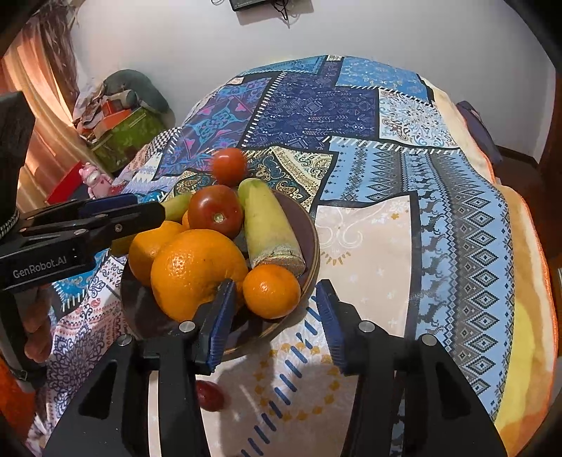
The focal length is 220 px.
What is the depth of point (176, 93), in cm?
119.4
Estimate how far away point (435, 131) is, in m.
0.237
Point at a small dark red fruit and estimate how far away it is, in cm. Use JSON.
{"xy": [209, 396], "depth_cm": 10.5}
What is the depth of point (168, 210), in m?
0.206
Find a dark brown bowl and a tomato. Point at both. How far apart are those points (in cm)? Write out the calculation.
Dark brown bowl: at (309, 243), depth ≈ 17.2 cm
Tomato: at (216, 211), depth ≈ 16.1 cm
Offset in the image plane ≈ 7.6 cm
Depth offset = 17.2 - 16.1 = 1.1 cm
Straight-line distance = √(offset in the image plane² + depth offset²) = √(7.6² + 1.1²) = 7.7 cm
